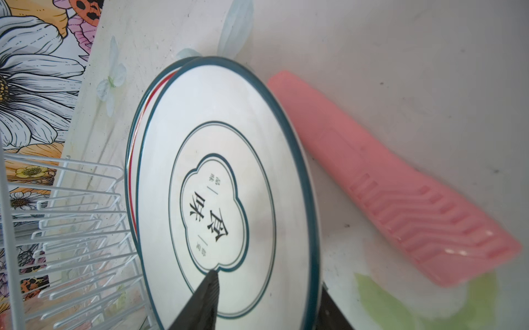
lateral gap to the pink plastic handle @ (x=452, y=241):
Right: 8 cm.
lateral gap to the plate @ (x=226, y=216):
Left: 2 cm.
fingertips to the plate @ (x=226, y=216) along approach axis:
4 cm.
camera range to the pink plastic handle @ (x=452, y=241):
8 cm.
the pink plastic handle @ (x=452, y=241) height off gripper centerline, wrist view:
Up: 3 cm.
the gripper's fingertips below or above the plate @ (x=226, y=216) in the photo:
Below.
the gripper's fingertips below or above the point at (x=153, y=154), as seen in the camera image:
Below.
